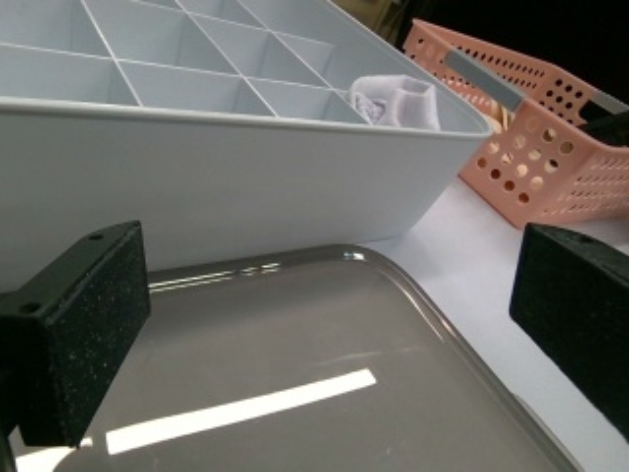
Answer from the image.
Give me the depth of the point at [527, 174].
Its depth is about 33 centimeters.

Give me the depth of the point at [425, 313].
Its depth is about 21 centimeters.

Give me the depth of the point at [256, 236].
Its depth is about 18 centimeters.

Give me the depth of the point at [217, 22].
Its depth is about 26 centimeters.

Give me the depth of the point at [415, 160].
Its depth is about 20 centimeters.

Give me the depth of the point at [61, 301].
Its depth is about 6 centimeters.

